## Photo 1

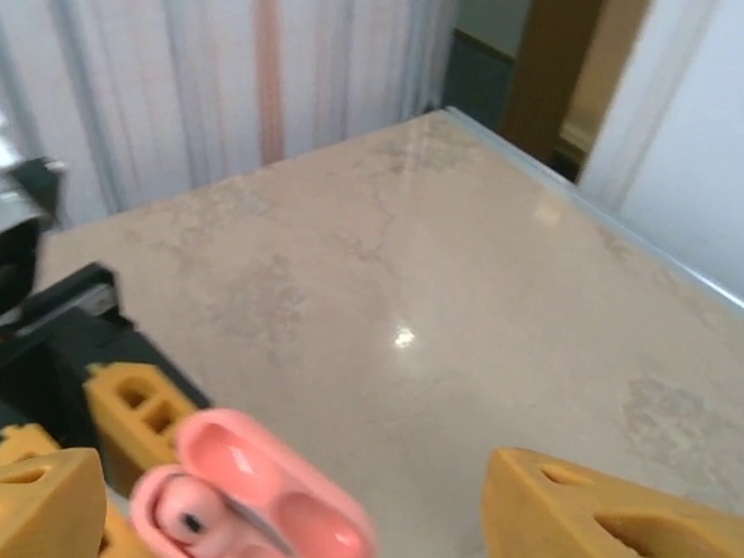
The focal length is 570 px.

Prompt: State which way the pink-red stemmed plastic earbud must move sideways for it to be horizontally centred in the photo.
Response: Right

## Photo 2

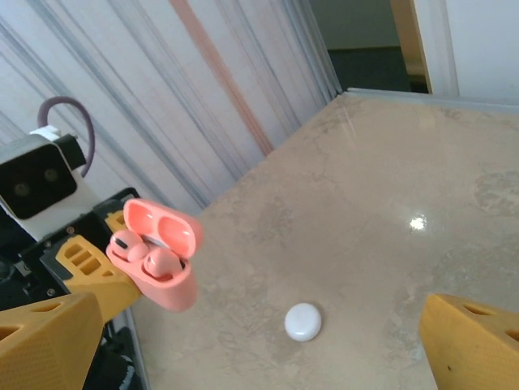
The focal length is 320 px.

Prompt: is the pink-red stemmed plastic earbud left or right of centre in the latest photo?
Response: Left

